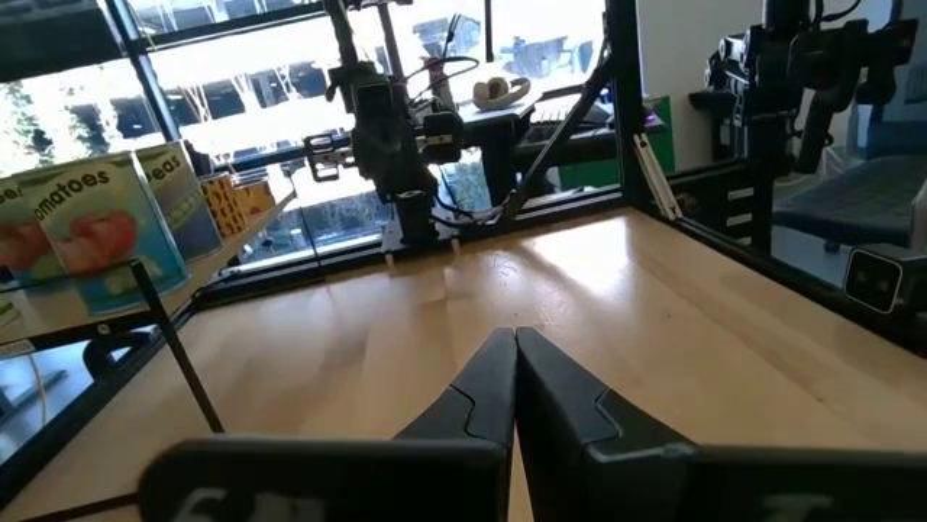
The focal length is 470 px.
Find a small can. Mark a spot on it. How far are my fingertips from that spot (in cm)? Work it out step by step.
Where the fingertips would meet: pixel (510, 348), depth ≈ 11.0 cm
Small can: pixel (217, 186), depth ≈ 46.7 cm
Forward = object depth - fingertip depth = 46.7 - 11.0 = 35.7 cm
Right of the fingertips ≈ -26.0 cm
Down from the fingertips ≈ -9.9 cm
Straight-line distance = √(forward² + right² + down²) = √(35.7² + (-26.0)² + (-9.9)²) = 45.3 cm
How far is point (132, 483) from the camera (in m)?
0.38
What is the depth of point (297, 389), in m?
0.46
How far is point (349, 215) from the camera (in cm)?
250.7
